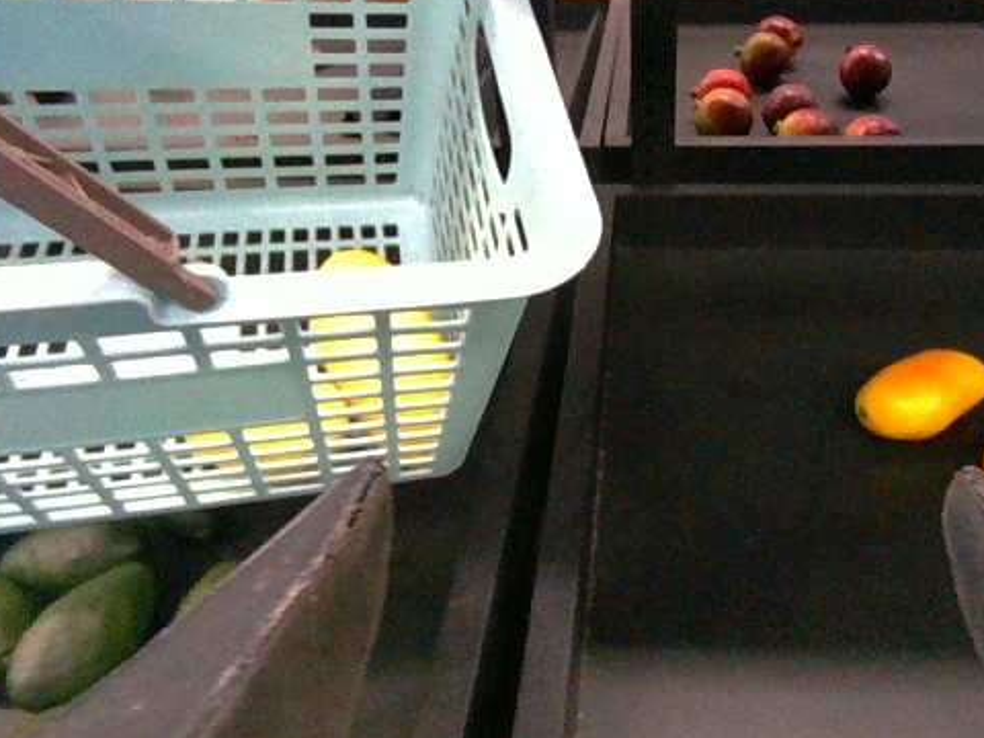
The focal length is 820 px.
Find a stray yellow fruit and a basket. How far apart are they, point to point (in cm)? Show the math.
Stray yellow fruit: at (927, 390), depth ≈ 63.2 cm
Basket: at (290, 68), depth ≈ 45.6 cm
Gap across the image ≈ 47.2 cm
Depth gap = 63.2 - 45.6 = 17.6 cm
Total distance = sqrt(gap across the image^2 + depth gap^2) = sqrt(47.2^2 + 17.6^2) = 50.4 cm
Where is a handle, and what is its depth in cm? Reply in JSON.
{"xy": [74, 216], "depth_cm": 19.0}
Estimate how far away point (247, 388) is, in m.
0.278
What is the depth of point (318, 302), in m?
0.228
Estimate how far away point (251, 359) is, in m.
0.267
